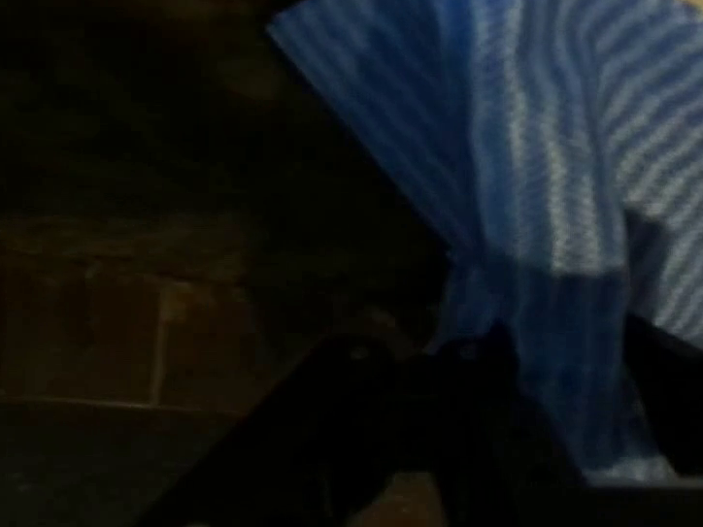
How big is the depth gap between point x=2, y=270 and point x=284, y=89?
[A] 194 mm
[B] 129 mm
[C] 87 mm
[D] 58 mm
D
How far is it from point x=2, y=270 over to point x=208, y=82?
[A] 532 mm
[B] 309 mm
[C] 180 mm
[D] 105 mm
D
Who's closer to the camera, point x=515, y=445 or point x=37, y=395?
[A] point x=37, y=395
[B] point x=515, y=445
B
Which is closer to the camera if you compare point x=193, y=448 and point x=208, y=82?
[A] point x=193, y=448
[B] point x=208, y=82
B
